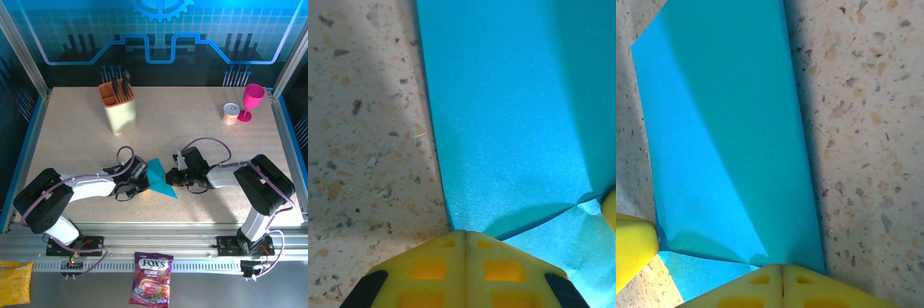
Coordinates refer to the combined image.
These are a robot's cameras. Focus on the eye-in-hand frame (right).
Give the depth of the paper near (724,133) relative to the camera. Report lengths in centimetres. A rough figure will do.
11 centimetres or so.
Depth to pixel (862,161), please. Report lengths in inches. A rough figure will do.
It's roughly 3 inches from the lens.
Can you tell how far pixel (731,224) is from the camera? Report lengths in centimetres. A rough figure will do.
That's 11 centimetres.
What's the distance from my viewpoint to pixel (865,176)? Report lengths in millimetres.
The camera is 77 millimetres from pixel (865,176).
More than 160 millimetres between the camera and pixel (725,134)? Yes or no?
no
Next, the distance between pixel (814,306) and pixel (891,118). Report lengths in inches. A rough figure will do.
About 2 inches, straight-line.
